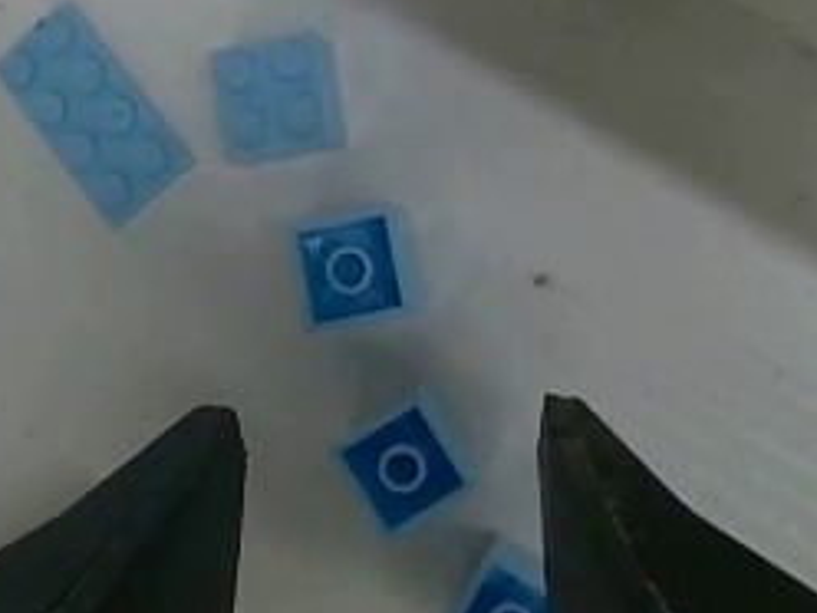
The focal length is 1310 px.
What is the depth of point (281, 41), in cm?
18.8
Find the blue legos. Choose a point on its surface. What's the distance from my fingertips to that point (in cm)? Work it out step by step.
Where the fingertips would meet: at (388, 432), depth ~ 14.9 cm
Blue legos: at (278, 93), depth ~ 18.9 cm
Forward = object depth - fingertip depth = 18.9 - 14.9 = 4.0 cm
Right of the fingertips ~ -1.7 cm
Down from the fingertips ~ -4.4 cm
Straight-line distance = sqrt(forward**2 + right**2 + down**2) = sqrt(4.0**2 + (-1.7)**2 + (-4.4)**2) = 6.2 cm
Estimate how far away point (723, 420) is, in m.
0.183
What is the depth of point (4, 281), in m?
0.200
